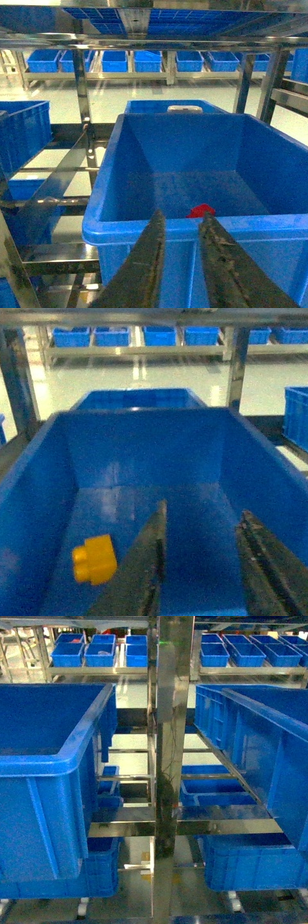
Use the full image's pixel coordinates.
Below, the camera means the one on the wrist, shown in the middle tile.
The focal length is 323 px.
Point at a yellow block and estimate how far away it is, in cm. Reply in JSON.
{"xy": [93, 560], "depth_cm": 44.3}
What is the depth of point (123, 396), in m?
1.040
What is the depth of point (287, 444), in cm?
109.2
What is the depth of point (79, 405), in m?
0.838
